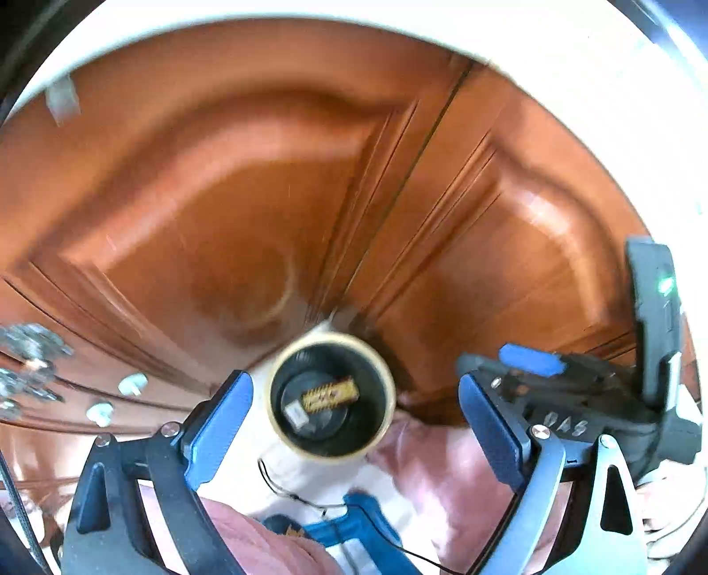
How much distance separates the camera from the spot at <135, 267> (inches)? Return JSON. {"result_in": 4.6}
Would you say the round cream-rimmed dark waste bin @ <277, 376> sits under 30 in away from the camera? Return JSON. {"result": true}
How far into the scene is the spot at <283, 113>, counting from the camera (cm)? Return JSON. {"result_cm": 10.9}
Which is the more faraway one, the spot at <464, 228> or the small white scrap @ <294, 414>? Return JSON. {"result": "small white scrap @ <294, 414>"}
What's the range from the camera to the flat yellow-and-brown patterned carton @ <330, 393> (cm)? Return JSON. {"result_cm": 61.5}
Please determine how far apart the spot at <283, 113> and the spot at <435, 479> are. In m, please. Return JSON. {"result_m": 0.473}
